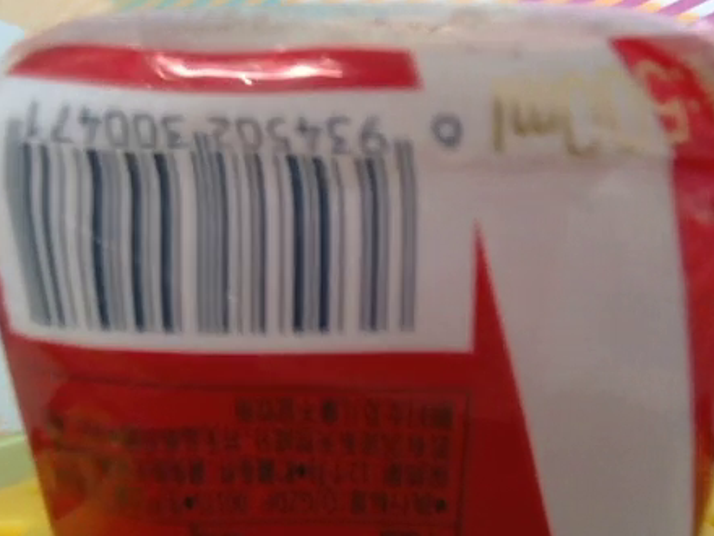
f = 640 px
Pick the nearer of the spot at pixel (x=432, y=195) and the spot at pixel (x=301, y=2). Answer in a sentence. -> The spot at pixel (x=432, y=195) is the nearer one.
Quick one: depth of the spot at pixel (x=54, y=312)? No need to be exact. Answer in a sentence. -> It's roughly 5cm from the lens.
Could you estimate how far the spot at pixel (x=60, y=332) is from the camera? No need to be exact. Answer in a sentence. -> The spot at pixel (x=60, y=332) sits about 5cm away.
How far is the spot at pixel (x=206, y=455) away from the spot at pixel (x=301, y=2)? No need to be exact. Tell me briefly. -> Approximately 24cm.
